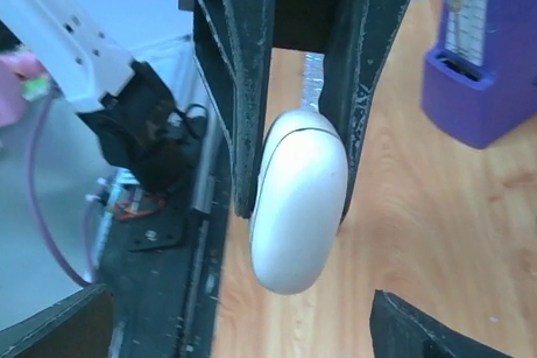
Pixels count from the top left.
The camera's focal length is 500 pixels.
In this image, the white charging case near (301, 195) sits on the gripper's right.
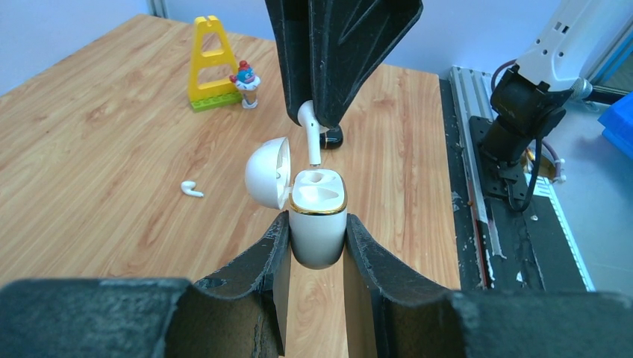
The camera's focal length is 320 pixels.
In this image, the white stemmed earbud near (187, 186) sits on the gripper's left.
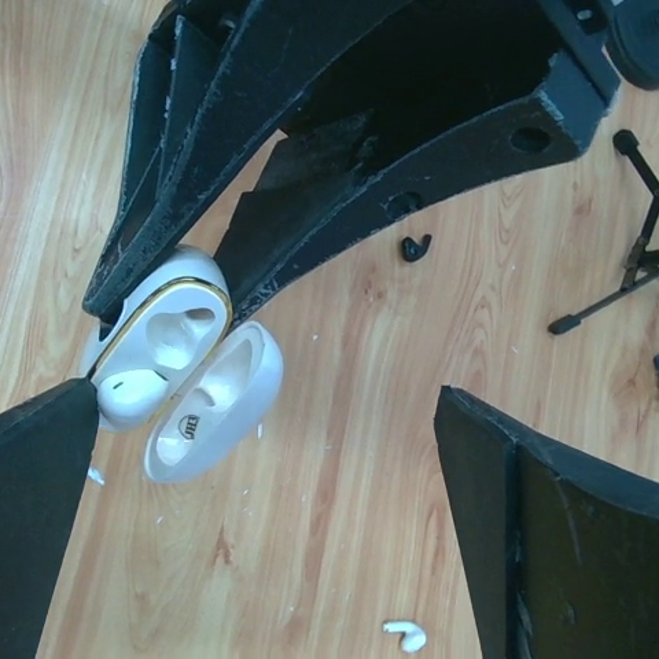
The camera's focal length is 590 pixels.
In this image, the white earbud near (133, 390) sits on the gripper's left.
